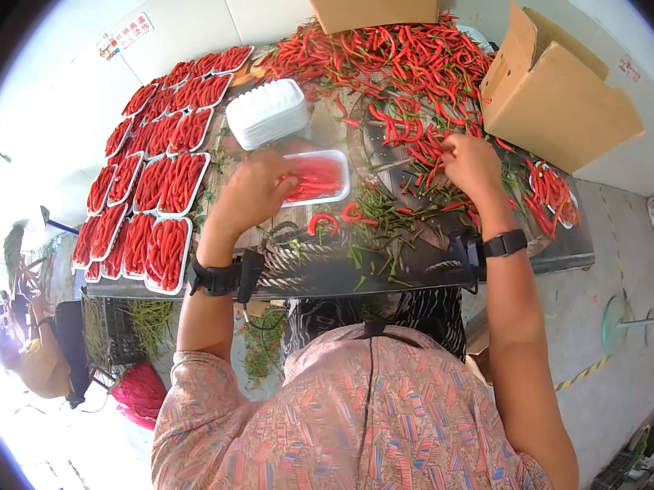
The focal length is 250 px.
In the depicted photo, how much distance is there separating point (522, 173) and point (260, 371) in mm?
1128

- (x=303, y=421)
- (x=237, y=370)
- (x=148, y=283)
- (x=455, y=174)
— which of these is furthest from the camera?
(x=237, y=370)

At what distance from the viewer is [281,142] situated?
424 mm

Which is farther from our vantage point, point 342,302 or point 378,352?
point 342,302

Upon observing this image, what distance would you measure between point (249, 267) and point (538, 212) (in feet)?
1.612

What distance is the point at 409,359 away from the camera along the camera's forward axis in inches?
9.70

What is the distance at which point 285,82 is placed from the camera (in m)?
0.379

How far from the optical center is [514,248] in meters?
0.233

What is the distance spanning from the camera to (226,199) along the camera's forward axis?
0.894 feet

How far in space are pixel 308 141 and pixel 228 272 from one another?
26.5 centimetres

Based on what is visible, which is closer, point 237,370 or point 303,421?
point 303,421

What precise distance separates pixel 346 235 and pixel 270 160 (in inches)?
5.97

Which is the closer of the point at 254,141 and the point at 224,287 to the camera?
the point at 224,287

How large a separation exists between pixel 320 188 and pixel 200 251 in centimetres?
19.3

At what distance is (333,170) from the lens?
374 mm

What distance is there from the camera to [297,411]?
19.3 cm

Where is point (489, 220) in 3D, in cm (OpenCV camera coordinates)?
(19.1, -3.1, 25.1)

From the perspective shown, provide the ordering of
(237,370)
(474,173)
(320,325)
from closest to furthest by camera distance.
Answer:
1. (474,173)
2. (320,325)
3. (237,370)

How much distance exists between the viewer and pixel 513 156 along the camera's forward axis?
37.5cm

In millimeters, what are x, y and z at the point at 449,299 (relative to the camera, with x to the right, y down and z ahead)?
(260, 115, 483)

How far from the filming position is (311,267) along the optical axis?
36.2cm

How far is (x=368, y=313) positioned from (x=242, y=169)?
2.760 feet

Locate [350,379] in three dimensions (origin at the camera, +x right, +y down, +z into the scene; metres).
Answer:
(0.022, 0.134, 0.224)
